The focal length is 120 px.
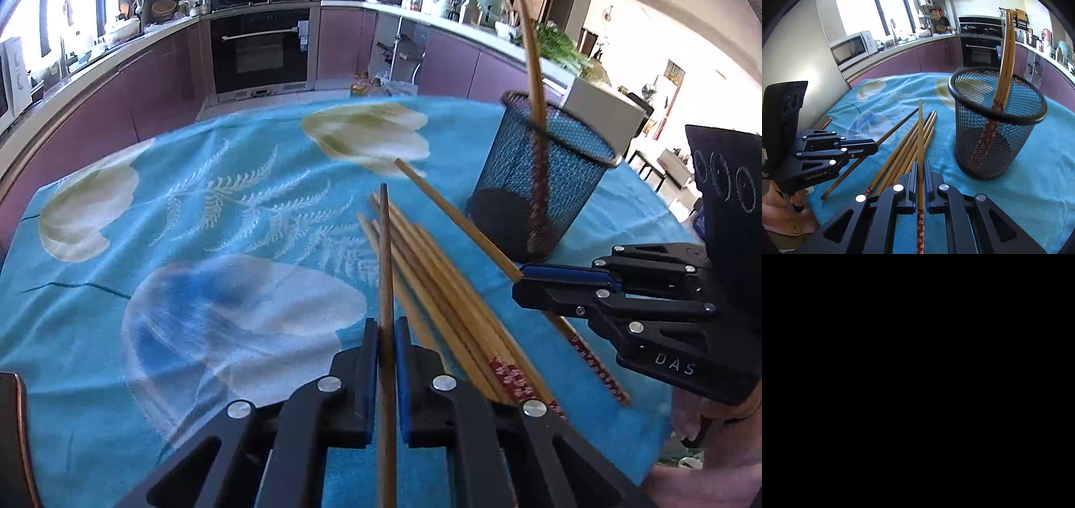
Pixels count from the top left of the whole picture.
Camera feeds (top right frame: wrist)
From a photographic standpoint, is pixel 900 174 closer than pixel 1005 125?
No

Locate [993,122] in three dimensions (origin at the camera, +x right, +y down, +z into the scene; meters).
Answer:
(0.046, -0.008, 0.064)

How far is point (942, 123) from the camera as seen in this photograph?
194 mm

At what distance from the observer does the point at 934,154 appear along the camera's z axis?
0.523 ft

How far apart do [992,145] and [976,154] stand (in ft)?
0.073

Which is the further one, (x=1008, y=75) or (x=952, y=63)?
(x=952, y=63)

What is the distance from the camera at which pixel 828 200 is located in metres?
0.136

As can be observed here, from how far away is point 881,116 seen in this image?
0.248 m

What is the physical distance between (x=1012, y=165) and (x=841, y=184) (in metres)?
0.253

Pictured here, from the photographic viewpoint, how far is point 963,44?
5.302ft

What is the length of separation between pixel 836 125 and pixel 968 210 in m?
0.350

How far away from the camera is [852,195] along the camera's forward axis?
139 mm

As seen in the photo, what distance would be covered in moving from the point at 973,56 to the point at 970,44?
0.259m

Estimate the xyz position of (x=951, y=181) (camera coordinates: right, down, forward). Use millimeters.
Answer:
(37, 54, 130)

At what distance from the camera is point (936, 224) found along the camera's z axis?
0.327ft

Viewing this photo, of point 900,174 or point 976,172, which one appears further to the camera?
point 900,174

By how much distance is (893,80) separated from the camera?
1.145 feet
